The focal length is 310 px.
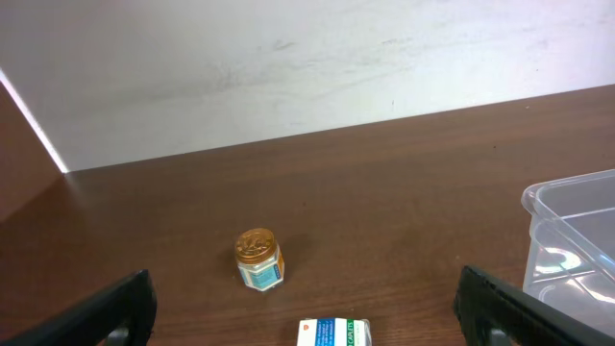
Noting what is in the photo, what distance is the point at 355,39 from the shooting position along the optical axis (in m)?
0.55

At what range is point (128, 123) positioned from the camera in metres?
0.62

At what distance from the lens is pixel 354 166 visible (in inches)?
19.15

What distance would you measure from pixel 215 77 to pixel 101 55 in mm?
204

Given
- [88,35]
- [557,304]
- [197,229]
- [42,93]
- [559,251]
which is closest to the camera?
[559,251]

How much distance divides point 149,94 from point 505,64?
668 millimetres

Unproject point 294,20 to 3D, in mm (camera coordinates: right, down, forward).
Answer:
(-24, -262, 531)

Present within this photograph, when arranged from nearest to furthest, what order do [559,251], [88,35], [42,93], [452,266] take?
[559,251] < [452,266] < [88,35] < [42,93]

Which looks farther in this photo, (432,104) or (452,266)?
(432,104)

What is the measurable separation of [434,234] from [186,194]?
37.1cm

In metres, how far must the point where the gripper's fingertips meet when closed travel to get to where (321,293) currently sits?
0.21

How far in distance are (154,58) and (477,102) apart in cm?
61.2

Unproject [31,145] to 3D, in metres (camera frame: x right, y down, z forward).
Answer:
(-0.543, -0.056, 0.605)

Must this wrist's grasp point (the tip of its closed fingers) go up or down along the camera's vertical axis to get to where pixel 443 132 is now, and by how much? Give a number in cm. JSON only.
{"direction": "up", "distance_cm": 10.6}

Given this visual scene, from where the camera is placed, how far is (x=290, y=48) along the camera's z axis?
1.817ft

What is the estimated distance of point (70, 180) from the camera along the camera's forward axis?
633 millimetres

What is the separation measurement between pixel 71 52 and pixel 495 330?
0.71 metres

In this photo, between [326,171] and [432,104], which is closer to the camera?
[326,171]

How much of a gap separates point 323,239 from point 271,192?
0.14m

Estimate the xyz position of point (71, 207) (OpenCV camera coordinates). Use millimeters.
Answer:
(-408, 57, 533)

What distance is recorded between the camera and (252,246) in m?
0.29

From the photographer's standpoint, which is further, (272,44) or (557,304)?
(272,44)

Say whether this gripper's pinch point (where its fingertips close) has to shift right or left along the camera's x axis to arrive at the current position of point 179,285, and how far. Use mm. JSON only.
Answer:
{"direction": "left", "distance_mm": 138}

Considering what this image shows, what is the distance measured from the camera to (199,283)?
13.05 inches

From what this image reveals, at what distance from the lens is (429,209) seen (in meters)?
0.37

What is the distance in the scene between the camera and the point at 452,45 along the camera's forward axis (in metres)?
0.55

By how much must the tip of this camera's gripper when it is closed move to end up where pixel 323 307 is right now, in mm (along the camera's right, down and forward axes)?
(15, 86, 186)
